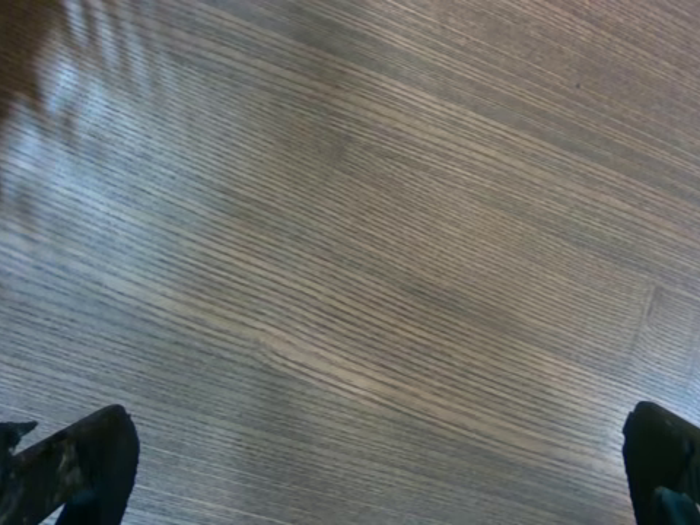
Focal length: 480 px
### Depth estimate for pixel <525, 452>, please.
20.6 centimeters

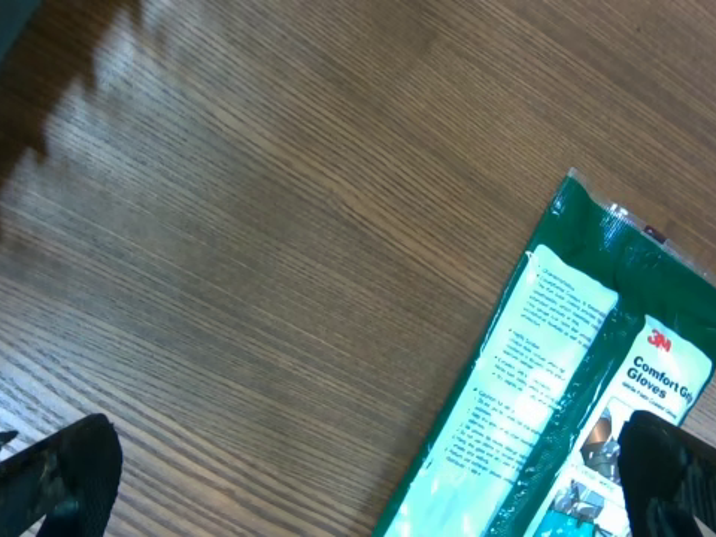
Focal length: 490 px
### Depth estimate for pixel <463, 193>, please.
24.1 centimeters

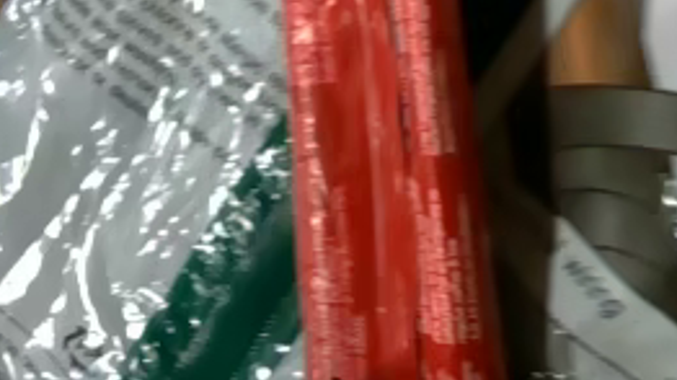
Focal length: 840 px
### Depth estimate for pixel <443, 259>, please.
8.8 centimeters

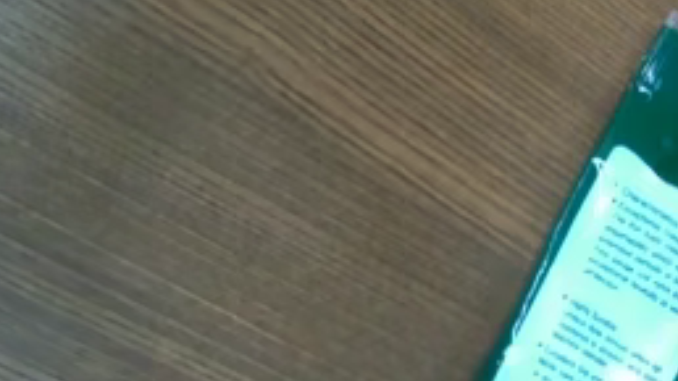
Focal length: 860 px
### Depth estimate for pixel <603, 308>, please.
24.2 centimeters

